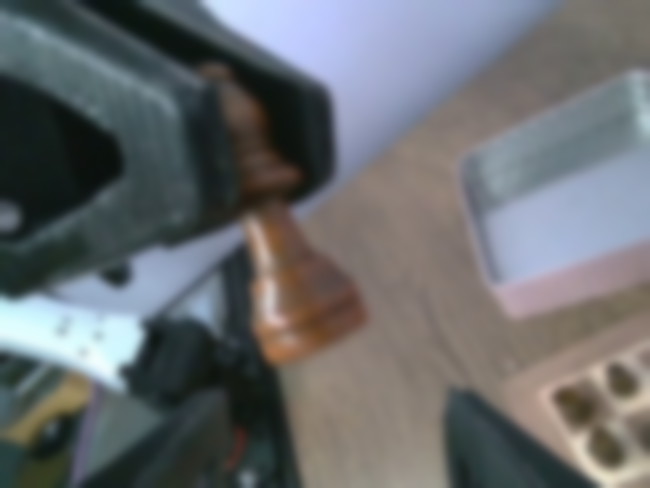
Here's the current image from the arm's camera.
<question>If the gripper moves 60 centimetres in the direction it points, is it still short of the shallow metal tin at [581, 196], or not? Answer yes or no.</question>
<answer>No.</answer>
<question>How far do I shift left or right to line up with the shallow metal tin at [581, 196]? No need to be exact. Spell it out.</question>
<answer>Right by twenty-two centimetres.</answer>
